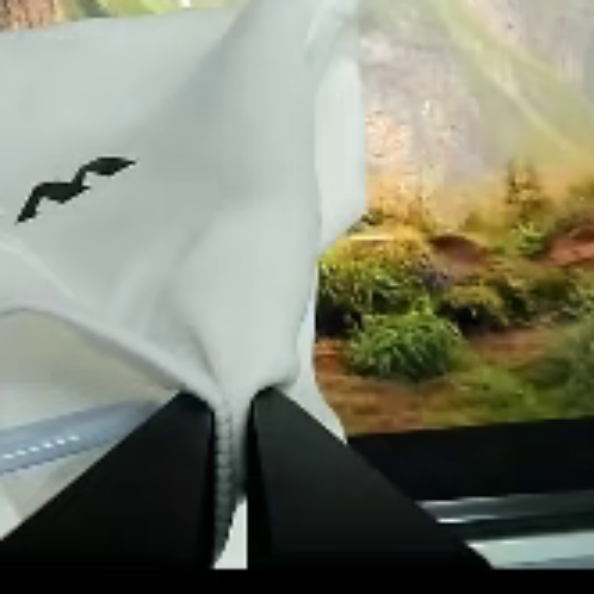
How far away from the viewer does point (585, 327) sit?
478mm

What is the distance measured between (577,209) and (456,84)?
9.8 centimetres

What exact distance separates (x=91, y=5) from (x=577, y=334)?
323 mm

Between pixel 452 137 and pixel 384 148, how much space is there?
3.8cm

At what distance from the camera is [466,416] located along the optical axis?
1.545ft

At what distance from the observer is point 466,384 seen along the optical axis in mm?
470

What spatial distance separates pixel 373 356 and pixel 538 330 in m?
0.10

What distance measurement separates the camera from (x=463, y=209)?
465 millimetres

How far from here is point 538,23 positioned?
46.5cm

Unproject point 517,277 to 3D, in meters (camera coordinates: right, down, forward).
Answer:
(0.122, -0.011, 0.471)

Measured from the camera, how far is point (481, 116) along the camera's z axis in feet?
1.52

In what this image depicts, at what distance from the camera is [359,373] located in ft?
1.51

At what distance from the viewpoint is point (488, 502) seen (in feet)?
1.56

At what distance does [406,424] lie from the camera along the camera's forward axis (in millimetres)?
467

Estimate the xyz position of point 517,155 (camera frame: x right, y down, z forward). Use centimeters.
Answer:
(12.1, -7.8, 46.7)

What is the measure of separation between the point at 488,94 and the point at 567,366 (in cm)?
15.9

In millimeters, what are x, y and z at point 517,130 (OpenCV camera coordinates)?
(121, -92, 466)

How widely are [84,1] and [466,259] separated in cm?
25.0
